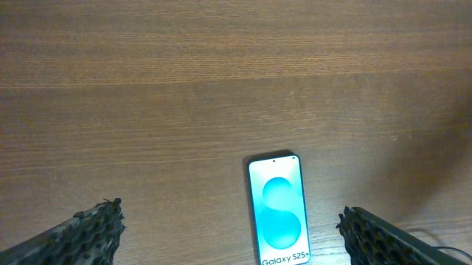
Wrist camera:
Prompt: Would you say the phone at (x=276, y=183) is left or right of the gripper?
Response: Right

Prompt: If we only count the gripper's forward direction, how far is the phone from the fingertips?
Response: 194 mm

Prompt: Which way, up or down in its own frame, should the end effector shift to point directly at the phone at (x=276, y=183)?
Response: Down

